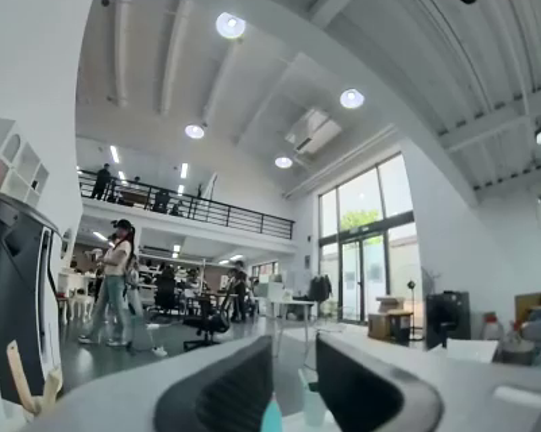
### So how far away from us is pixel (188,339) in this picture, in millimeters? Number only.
2583

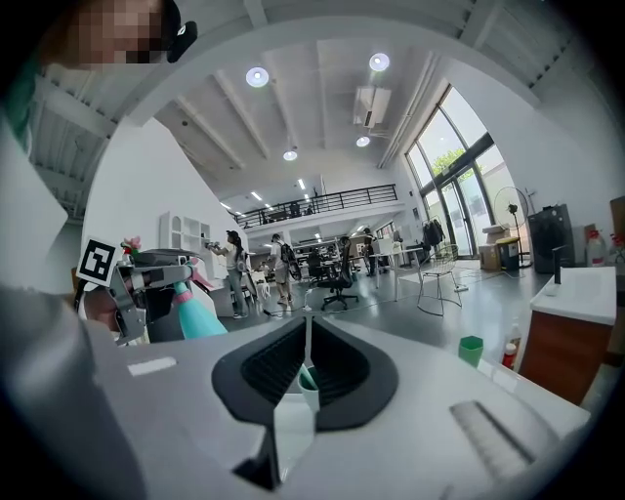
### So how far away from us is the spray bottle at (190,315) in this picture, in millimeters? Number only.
186

